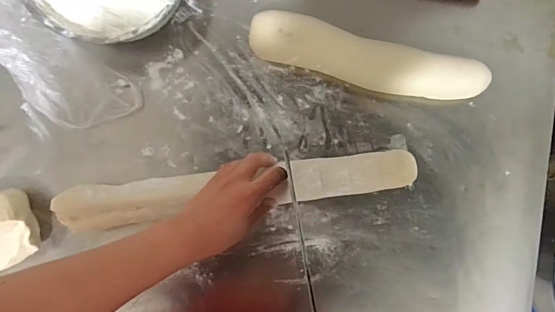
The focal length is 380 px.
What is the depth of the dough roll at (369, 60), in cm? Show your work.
Edge pixels: (250, 30), (483, 91)
Physical span ≈ 33.0 cm
Span in the image = sqrt((483 - 250)^2 + (91 - 30)^2) = 241 px
Depth = focal length * physical span / span in the image = 380 * 33.0 / 241 = 52.0 cm
